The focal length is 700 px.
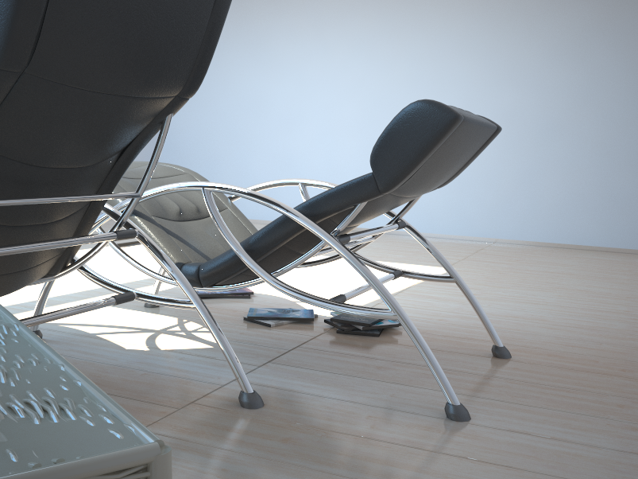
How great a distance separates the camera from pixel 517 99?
663 cm

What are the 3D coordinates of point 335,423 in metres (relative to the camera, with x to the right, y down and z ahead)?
(0.05, 0.54, 2.05)

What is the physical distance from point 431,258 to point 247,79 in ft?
11.0

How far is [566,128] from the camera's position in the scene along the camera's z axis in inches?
255

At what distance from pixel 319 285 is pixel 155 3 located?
2651mm

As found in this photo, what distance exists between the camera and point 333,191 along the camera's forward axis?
2264 mm

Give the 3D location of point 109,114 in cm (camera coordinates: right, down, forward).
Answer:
(-55, -33, 186)

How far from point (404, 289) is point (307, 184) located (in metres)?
1.37

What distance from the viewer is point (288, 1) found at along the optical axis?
7.50 metres

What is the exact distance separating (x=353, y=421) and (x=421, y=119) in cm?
92

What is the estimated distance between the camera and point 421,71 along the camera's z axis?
22.9ft

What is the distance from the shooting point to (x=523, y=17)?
21.4 ft

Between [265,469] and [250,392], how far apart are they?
452mm

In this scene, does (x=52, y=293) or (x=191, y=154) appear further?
(x=191, y=154)

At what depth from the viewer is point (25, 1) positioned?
145cm

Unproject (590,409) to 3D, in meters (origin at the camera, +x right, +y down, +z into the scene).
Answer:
(0.87, 0.54, 2.24)

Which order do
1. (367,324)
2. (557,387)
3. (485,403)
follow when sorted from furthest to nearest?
(367,324), (557,387), (485,403)

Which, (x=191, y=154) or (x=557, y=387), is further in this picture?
(x=191, y=154)

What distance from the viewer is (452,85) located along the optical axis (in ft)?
22.5

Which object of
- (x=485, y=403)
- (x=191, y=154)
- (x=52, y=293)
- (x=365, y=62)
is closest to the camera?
(x=485, y=403)

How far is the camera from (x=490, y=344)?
9.82ft

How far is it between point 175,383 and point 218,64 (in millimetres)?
6098

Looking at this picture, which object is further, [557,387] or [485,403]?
[557,387]
